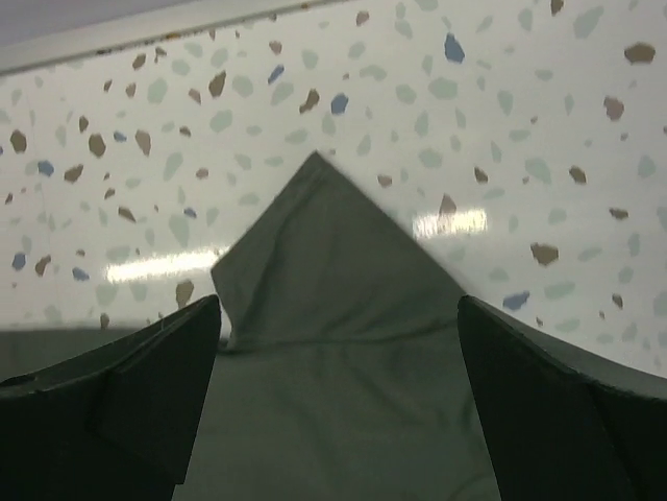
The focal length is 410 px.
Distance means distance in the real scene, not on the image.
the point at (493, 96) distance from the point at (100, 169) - 30.6 centimeters
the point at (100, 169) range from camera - 32.6 centimeters
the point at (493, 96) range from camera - 28.7 centimeters
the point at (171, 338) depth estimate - 10.7 centimeters
